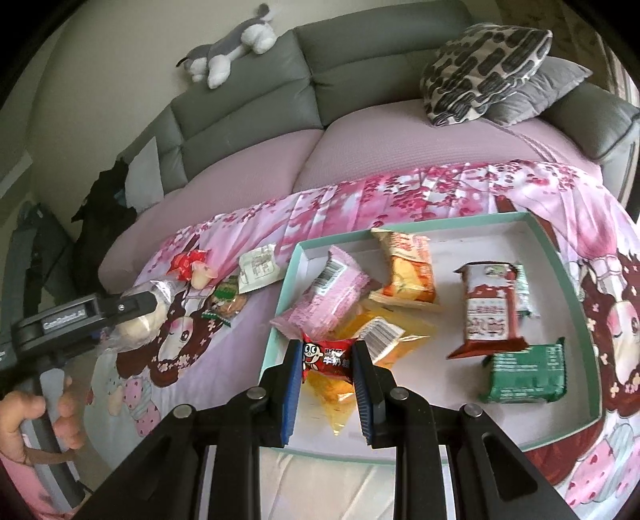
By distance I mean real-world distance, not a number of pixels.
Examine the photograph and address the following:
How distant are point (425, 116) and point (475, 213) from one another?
38.4 centimetres

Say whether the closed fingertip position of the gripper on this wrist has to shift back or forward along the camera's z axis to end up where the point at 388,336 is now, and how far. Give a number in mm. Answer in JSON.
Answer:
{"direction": "forward", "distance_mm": 39}

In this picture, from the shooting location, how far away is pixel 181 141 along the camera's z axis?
1.046 m

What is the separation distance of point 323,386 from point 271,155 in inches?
30.12

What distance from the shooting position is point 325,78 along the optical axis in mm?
730

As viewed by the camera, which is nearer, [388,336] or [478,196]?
[388,336]

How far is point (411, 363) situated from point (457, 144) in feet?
1.418

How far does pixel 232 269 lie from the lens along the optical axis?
380 millimetres

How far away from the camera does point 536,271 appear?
18.7 centimetres

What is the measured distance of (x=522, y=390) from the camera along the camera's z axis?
0.397 feet

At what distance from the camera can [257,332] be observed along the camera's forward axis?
0.922 feet

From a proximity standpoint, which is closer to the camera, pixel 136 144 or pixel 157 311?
pixel 157 311

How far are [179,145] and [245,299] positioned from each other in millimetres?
1295

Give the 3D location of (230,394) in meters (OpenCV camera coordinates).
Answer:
(-0.105, 0.124, 0.240)

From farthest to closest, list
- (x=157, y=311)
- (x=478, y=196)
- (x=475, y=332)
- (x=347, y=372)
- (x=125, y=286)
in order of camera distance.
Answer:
(x=125, y=286) > (x=478, y=196) > (x=157, y=311) > (x=475, y=332) > (x=347, y=372)

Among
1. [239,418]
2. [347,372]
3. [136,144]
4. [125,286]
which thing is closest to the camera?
[239,418]

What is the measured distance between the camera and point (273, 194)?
559mm

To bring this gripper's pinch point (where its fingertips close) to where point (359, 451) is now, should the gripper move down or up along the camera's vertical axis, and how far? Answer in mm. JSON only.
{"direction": "down", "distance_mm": 101}

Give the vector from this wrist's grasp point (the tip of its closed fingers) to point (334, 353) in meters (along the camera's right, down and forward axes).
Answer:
(0.004, -0.001, -0.009)

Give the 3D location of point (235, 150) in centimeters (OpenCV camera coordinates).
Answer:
(-40.0, -59.4, 94.1)

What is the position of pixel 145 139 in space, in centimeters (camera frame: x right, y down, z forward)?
(-110.1, -87.8, 101.9)

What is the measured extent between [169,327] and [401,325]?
1.208 ft

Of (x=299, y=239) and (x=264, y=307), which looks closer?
(x=264, y=307)

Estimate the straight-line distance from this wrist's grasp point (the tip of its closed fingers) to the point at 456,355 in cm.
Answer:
9.3

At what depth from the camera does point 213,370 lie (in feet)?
0.886

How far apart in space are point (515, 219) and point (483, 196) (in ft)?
0.277

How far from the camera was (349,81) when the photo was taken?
0.702 m
